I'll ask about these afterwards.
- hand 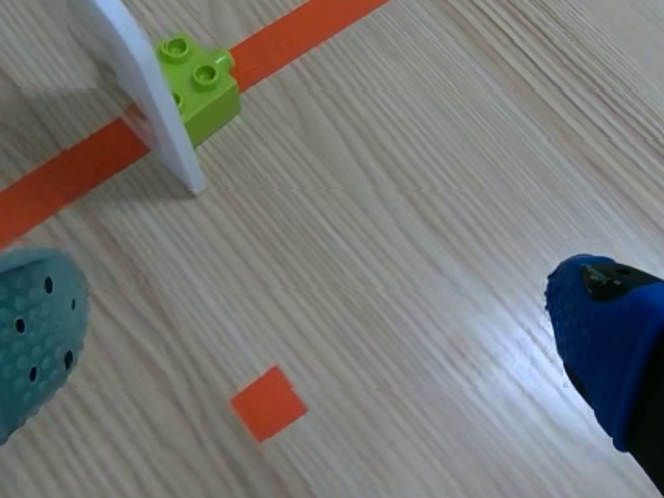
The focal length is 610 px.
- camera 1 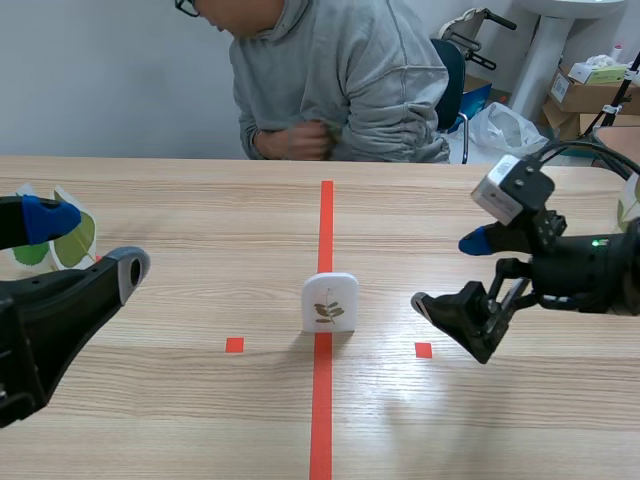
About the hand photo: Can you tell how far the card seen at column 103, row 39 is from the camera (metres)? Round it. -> Roughly 0.17 metres.
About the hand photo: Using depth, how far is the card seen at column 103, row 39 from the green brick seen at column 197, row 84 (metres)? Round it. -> Roughly 0.06 metres.
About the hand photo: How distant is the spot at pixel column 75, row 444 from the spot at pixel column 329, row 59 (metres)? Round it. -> Roughly 0.17 metres.
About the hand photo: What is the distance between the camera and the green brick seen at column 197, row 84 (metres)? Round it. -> Roughly 0.22 metres.
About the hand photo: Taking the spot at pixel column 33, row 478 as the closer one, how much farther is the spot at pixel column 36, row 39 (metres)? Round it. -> Roughly 0.05 metres.
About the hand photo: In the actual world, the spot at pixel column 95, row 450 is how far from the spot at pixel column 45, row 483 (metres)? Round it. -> Roughly 0.02 metres.
